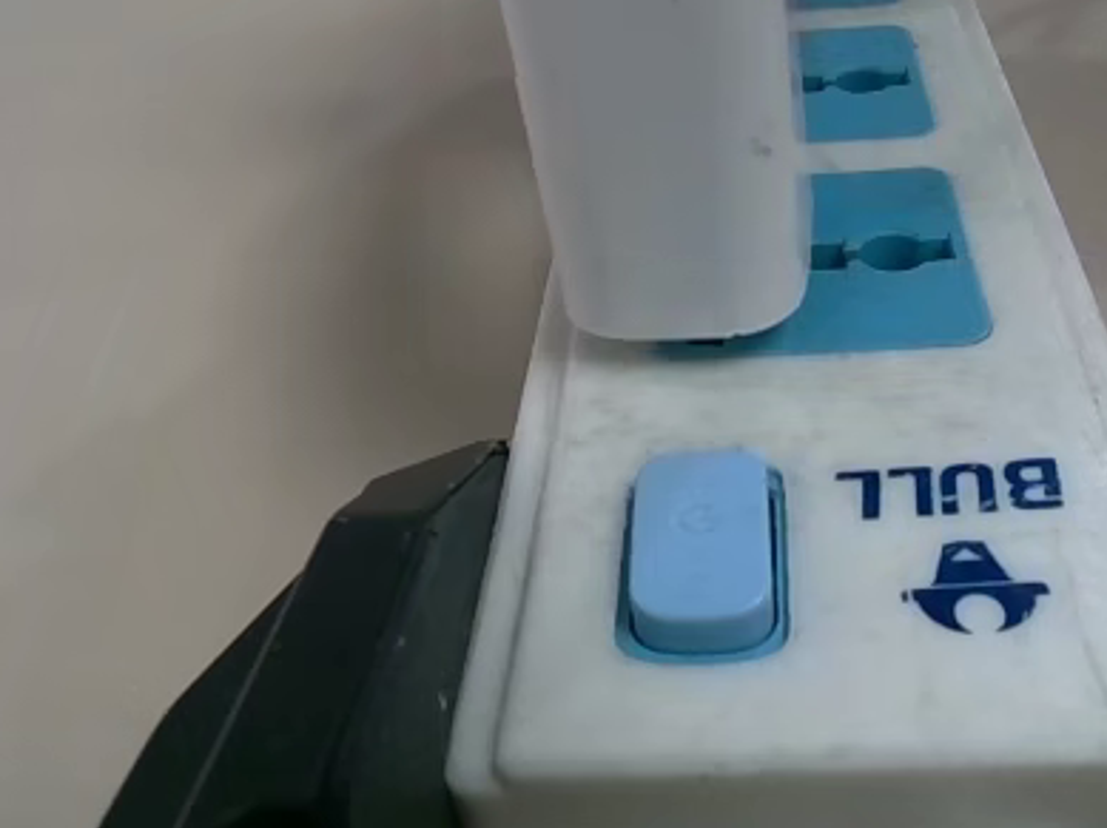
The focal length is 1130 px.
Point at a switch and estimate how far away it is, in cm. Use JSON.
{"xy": [704, 516], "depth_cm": 8.6}
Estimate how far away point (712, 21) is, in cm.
7.9
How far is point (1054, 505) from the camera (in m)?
0.088
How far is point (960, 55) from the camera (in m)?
0.151
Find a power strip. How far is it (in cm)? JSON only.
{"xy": [1003, 715], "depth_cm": 7.6}
